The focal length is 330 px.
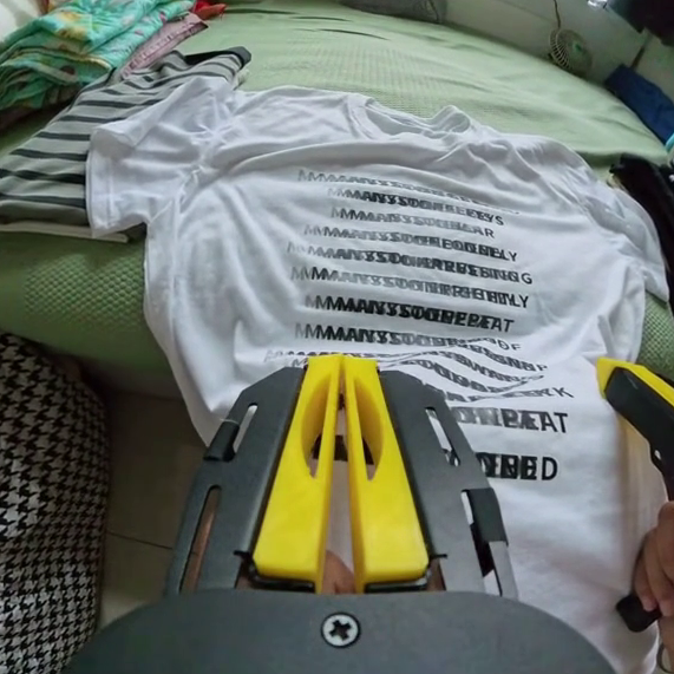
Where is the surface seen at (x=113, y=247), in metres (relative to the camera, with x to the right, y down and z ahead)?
(-0.209, -0.090, 0.268)

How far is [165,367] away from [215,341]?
71mm

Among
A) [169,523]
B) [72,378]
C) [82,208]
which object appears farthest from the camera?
[169,523]

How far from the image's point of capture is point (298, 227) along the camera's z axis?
0.945 ft

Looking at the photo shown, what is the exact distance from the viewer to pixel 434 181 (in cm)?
32.6

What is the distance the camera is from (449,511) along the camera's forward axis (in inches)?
2.64

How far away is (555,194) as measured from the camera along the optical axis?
352mm

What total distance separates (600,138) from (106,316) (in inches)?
35.99

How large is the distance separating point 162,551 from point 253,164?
25.63 inches

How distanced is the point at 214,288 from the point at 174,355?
0.213ft

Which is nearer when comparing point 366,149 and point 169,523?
point 366,149

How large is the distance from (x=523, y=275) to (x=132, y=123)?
16.70 inches

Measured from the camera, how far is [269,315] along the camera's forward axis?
259 millimetres

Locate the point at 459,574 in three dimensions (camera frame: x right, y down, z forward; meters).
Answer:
(0.025, 0.048, 0.054)

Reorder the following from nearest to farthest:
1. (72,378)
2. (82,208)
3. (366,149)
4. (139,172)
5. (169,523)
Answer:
(82,208) < (139,172) < (366,149) < (72,378) < (169,523)

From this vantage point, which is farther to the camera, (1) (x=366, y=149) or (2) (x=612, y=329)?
(1) (x=366, y=149)

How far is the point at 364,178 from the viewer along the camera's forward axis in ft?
1.051

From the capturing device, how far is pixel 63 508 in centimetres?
36.9

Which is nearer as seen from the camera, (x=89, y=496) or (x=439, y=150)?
(x=439, y=150)

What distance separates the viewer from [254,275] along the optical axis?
0.878ft

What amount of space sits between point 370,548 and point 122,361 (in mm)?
314

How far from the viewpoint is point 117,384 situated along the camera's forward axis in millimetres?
583

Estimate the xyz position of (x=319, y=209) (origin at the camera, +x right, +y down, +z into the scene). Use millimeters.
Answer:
(-17, -119, 297)
